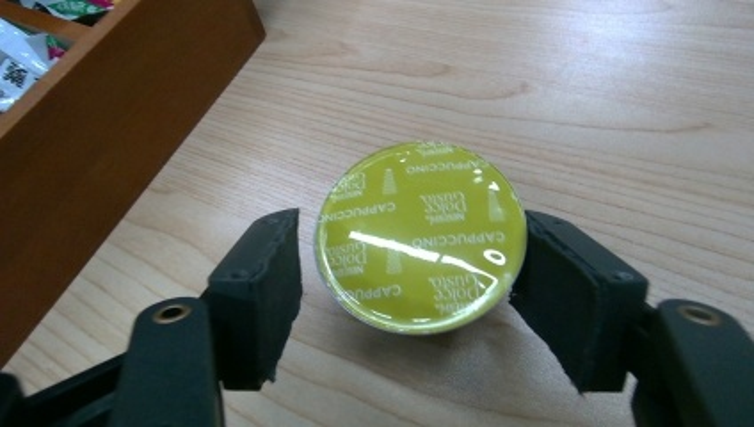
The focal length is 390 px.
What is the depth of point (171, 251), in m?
0.146
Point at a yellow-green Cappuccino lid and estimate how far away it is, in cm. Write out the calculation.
Position in the image: (420, 244)
Opposite edges: (317, 238), (525, 238)
Apparent size = 525 - 317 = 208 px
Actual size ≈ 4.5 cm
Depth = focal length × actual size / apparent size = 390 × 4.5 / 208 = 8.4 cm
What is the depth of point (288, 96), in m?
0.172
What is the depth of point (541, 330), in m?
0.083
